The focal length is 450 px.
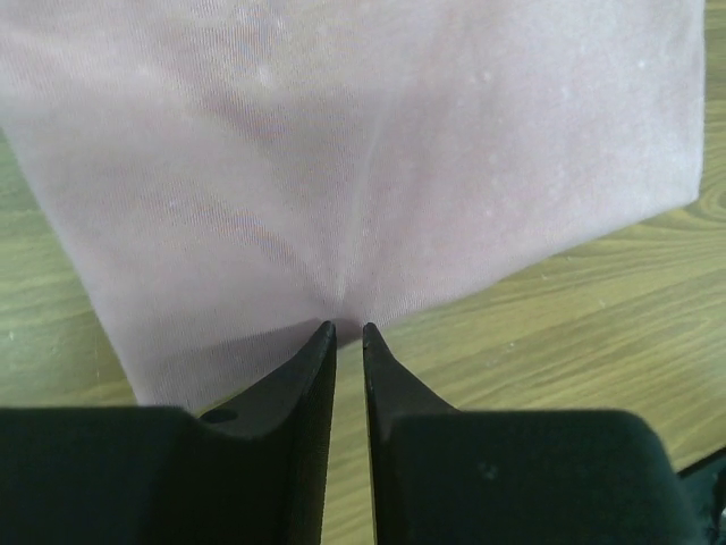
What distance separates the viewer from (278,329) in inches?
5.82

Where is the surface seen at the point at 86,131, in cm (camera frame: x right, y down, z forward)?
(-7.0, -3.7, 11.1)

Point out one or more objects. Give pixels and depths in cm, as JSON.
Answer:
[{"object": "pink t-shirt", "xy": [363, 149], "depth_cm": 14.5}]

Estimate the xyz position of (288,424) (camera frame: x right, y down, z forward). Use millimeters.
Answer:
(-12, 23, 69)

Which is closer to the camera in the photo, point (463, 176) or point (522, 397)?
point (463, 176)

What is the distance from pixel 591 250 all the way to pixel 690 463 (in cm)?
20.9

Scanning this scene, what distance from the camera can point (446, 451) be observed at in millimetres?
31

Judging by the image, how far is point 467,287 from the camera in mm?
181

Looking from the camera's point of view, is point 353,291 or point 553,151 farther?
point 553,151

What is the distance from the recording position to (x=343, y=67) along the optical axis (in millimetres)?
134

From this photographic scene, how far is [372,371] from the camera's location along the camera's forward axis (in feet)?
0.328

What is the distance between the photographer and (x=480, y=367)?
198 millimetres

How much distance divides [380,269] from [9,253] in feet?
0.358

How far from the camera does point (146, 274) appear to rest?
12.6 centimetres

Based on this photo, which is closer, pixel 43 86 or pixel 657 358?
pixel 43 86

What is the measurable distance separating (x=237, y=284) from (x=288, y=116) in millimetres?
53

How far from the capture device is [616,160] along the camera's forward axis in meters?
0.193

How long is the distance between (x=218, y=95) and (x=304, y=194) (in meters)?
0.037
